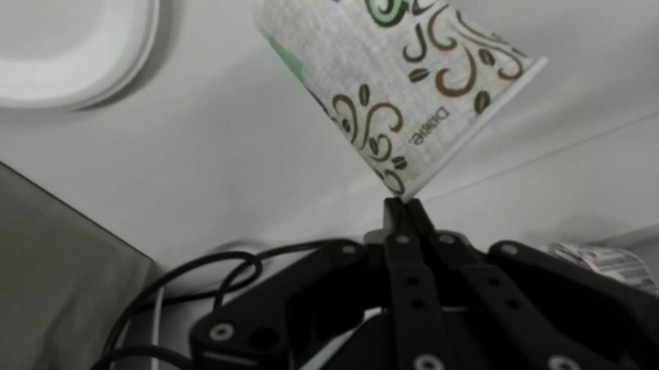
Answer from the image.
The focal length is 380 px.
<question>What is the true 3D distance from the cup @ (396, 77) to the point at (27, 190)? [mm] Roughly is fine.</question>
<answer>roughly 380 mm</answer>
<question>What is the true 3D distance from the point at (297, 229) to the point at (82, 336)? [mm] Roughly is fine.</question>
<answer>roughly 228 mm</answer>
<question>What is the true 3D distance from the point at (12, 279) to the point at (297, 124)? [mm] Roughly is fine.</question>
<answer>roughly 277 mm</answer>
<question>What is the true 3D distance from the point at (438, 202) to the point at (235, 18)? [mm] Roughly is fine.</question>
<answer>roughly 261 mm</answer>
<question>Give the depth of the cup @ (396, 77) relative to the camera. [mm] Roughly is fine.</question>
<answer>roughly 147 mm</answer>
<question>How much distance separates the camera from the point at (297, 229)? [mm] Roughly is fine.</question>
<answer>roughly 425 mm</answer>
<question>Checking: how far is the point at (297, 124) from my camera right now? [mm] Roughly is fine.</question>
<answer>roughly 329 mm</answer>
